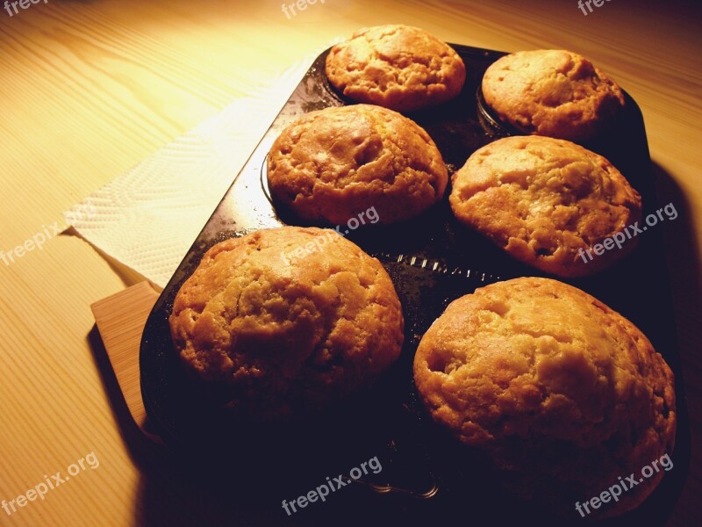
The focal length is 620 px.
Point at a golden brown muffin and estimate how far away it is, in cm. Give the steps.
Pixel: (549, 390)
Edges: (437, 320), (662, 471)
Span in the image = √((662 − 437)² + (471 − 320)²) = 271 px
Real span ≈ 7.7 cm
Distance = focal length × real span ÷ span in the image = 620 × 7.7 ÷ 271 = 17.6 cm
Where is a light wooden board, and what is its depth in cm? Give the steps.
Pixel: (127, 342)
Edges: (122, 291), (148, 436)
Span in the image = √((148 − 122)² + (436 − 291)²) = 147 px
Real span ≈ 5.4 cm
Distance = focal length × real span ÷ span in the image = 620 × 5.4 ÷ 147 = 22.8 cm
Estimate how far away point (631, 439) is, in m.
0.173
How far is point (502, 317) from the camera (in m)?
0.189
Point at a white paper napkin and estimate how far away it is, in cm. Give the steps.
Pixel: (179, 185)
Edges: (105, 252), (314, 57)
Span in the image = √((314 − 105)² + (252 − 57)²) = 286 px
Real span ≈ 12.9 cm
Distance = focal length × real span ÷ span in the image = 620 × 12.9 ÷ 286 = 28.0 cm
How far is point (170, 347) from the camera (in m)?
0.192
